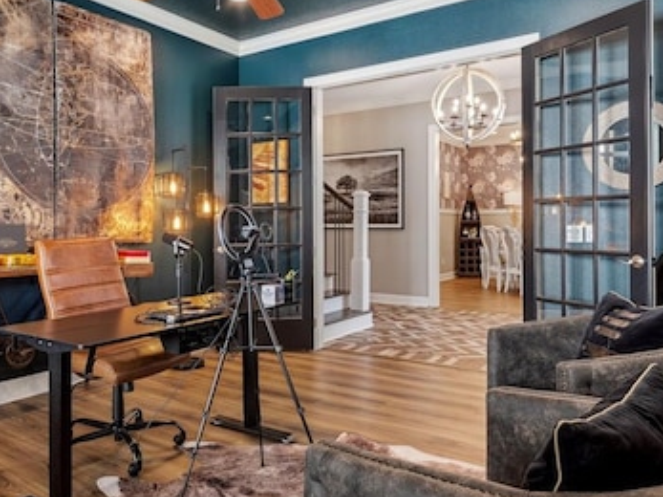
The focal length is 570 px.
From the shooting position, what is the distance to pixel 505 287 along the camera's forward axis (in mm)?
9215

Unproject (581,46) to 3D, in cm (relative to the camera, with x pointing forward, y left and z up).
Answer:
(368, -154, 127)

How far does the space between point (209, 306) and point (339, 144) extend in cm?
617

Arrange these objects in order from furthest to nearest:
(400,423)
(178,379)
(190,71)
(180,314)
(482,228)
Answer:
(482,228), (190,71), (178,379), (400,423), (180,314)

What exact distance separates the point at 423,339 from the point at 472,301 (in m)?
2.84

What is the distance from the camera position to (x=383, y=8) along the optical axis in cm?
462

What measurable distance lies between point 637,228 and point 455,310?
409 centimetres

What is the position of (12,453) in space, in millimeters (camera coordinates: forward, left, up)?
(2666, 1569, -1007)

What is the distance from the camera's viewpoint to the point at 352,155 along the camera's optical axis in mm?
8375

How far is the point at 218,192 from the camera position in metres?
4.92

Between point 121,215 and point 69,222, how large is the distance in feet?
1.53

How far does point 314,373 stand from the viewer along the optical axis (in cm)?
422

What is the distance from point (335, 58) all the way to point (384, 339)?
8.64 feet

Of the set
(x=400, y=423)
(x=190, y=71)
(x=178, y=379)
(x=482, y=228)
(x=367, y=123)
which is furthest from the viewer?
(x=482, y=228)

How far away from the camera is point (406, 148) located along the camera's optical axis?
26.0 ft

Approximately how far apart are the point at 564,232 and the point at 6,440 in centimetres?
347

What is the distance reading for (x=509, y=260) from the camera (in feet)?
29.7

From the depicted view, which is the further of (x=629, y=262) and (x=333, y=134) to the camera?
(x=333, y=134)

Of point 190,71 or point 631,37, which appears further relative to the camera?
point 190,71

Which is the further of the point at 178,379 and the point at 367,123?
the point at 367,123

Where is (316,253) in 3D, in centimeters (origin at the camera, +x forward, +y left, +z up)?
(504, 15, -4)

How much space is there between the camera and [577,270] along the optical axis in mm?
3740

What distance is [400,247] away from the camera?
798 centimetres
